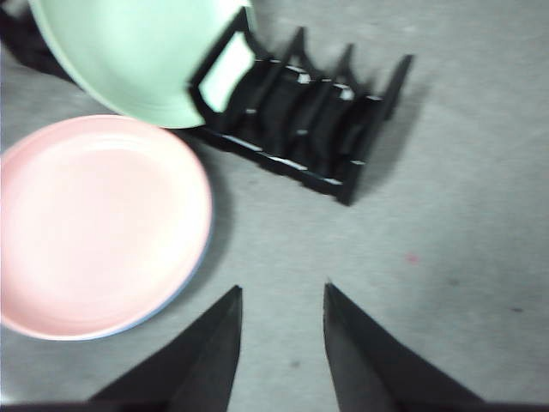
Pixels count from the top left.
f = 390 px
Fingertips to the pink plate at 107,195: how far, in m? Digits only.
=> 0.294
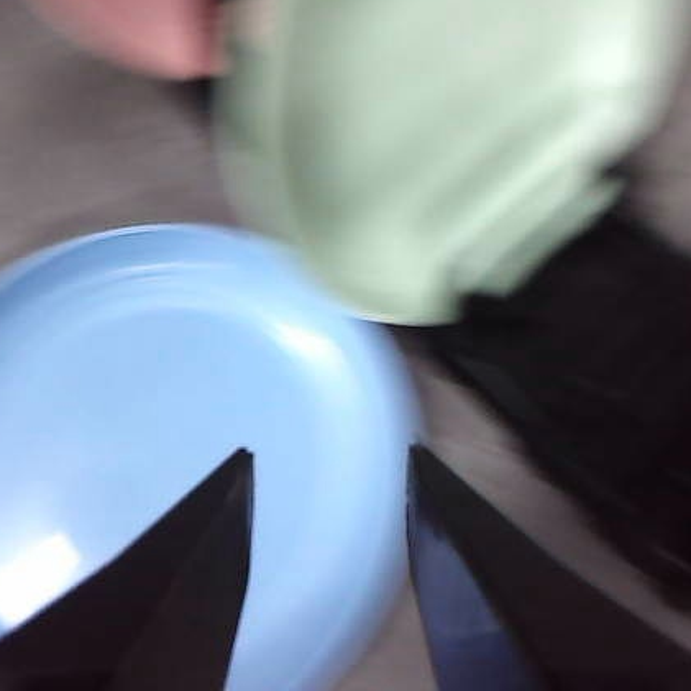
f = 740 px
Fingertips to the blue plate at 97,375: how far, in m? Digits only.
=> 0.200
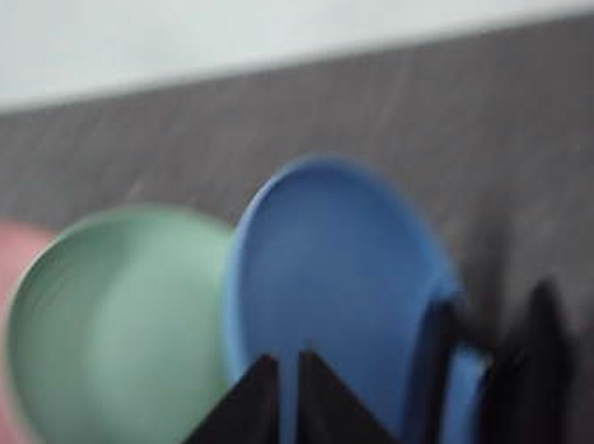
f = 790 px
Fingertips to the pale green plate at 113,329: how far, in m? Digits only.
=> 0.396
